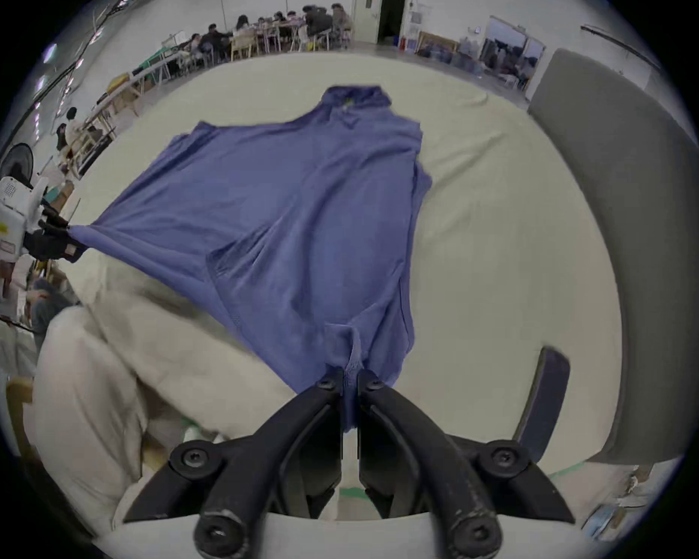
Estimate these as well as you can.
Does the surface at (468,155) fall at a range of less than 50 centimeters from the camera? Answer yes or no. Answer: yes
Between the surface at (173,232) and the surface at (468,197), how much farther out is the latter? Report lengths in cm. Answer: The gap is 9.1 centimeters.
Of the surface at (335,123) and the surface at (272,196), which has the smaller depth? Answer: That's the surface at (272,196).
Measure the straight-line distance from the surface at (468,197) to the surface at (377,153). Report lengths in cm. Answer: My estimate is 15.5 centimeters.
